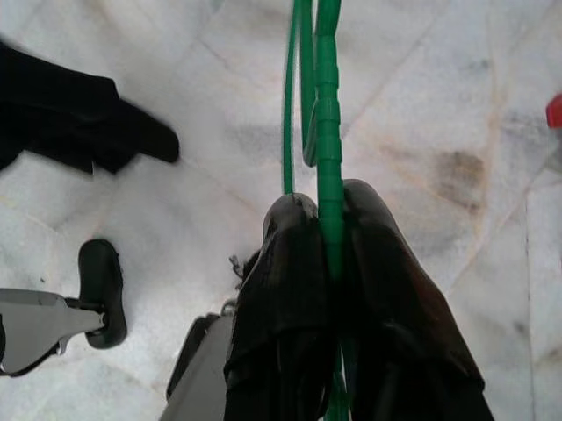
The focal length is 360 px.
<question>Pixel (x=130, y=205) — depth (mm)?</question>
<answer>~617 mm</answer>
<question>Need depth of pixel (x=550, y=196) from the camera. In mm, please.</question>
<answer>~631 mm</answer>
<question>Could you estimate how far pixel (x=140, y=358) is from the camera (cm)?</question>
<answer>~61.7 cm</answer>
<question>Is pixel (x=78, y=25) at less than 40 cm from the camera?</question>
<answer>No</answer>
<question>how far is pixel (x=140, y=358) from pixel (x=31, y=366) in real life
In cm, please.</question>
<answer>~22.4 cm</answer>
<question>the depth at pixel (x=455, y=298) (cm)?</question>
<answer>~62.6 cm</answer>
